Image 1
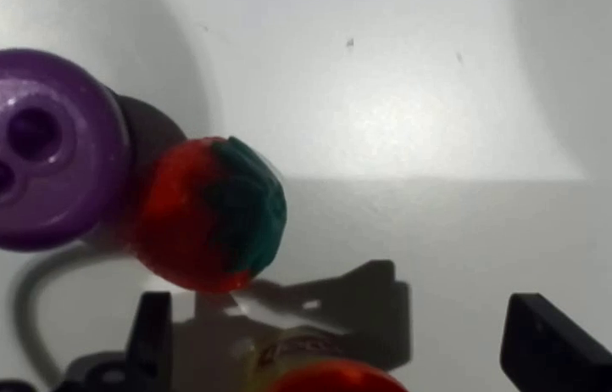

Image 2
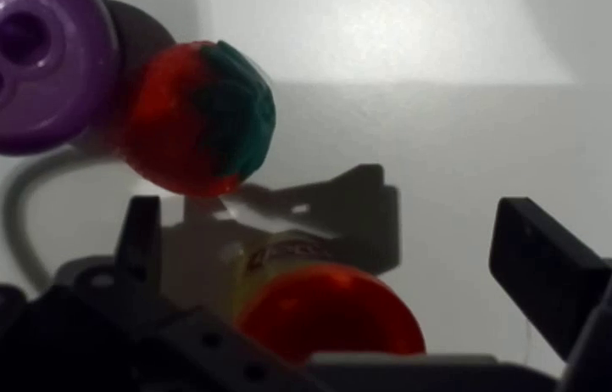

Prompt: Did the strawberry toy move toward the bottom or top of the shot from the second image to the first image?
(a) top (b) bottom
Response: b

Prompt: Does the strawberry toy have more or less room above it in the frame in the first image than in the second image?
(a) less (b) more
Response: b

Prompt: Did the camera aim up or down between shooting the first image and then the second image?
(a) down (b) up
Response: a

